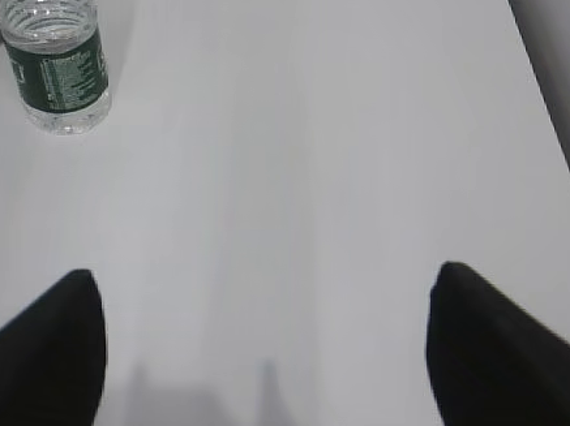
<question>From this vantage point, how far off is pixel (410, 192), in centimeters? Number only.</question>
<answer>45.6</answer>
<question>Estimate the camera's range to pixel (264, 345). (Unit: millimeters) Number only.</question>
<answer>378</answer>
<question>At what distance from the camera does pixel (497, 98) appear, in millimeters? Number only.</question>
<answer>523</answer>
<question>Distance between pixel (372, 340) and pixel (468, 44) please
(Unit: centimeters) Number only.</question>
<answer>30.6</answer>
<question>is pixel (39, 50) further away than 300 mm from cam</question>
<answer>Yes</answer>
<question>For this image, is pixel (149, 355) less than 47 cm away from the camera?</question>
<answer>Yes</answer>
